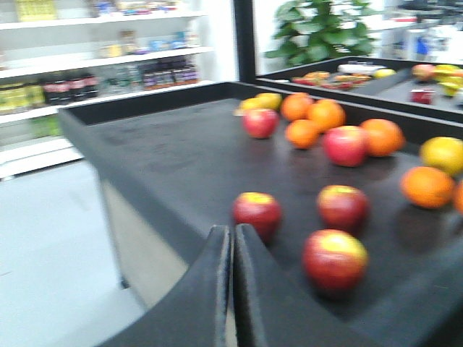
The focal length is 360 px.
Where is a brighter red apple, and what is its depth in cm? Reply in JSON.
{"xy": [346, 141], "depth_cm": 79.6}
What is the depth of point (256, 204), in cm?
54.3
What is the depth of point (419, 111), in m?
1.02
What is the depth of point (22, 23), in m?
2.45
